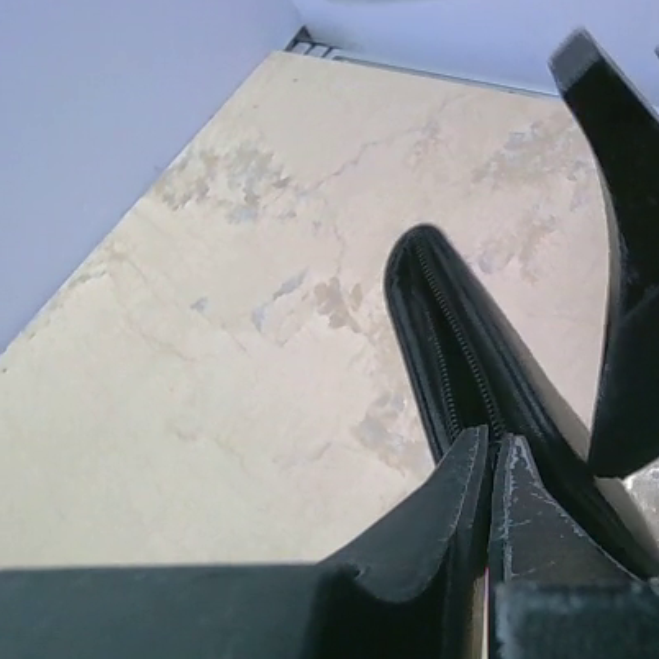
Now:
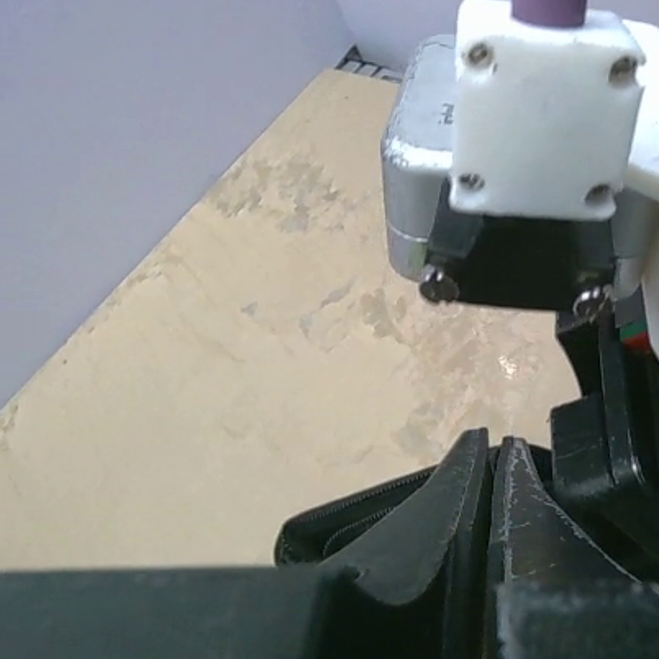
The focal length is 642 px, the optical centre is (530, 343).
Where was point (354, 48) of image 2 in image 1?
[304, 29]
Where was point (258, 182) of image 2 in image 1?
[205, 172]
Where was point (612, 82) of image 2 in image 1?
moved
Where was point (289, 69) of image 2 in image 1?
[234, 53]
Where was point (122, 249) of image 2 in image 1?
[62, 249]
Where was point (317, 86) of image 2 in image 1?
[265, 69]
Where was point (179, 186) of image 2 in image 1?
[121, 179]
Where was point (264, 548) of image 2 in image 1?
[224, 553]
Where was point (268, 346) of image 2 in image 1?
[218, 343]
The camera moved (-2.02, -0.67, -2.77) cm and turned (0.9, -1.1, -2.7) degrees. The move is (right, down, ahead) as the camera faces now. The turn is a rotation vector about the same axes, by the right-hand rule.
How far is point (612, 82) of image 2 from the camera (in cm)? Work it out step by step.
In image 1: it moved, so can't triangulate
Depth ≈ 6.9 cm
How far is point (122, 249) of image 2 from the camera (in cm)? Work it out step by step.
In image 1: (62, 249)
Lens distortion: too large to triangulate
Depth ≈ 69.5 cm
